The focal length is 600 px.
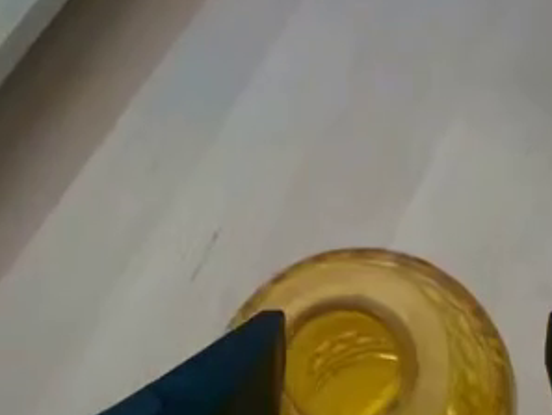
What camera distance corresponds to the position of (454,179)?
23.9cm

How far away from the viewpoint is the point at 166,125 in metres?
0.281

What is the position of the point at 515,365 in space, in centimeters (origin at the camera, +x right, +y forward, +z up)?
(8.5, 20.2, -5.6)

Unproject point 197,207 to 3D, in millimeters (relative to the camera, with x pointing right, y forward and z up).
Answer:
(-32, 258, 0)

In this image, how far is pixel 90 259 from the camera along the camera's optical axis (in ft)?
0.846

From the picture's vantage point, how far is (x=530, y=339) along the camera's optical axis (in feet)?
0.671

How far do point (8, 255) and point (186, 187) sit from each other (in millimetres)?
79

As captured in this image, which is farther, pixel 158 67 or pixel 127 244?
pixel 158 67

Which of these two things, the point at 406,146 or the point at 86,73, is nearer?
the point at 406,146

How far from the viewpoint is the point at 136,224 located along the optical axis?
0.261 m

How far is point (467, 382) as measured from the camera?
0.116 metres

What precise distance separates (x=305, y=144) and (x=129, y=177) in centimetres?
7.8

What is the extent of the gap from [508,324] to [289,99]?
136 millimetres

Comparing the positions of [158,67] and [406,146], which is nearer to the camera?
[406,146]

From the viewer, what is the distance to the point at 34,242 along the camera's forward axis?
267 mm

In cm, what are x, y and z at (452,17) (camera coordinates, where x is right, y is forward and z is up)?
(8.3, 27.6, 8.9)

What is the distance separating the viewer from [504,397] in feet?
0.395

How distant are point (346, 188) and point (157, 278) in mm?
84

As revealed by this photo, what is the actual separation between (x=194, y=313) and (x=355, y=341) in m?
0.124

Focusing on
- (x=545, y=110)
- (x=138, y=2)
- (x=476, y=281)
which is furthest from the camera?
(x=138, y=2)

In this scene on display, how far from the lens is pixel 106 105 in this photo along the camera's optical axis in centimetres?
29.3

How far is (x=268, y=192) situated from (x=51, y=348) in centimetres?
10.4

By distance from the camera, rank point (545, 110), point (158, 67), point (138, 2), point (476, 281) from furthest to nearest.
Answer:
point (138, 2) > point (158, 67) > point (545, 110) > point (476, 281)
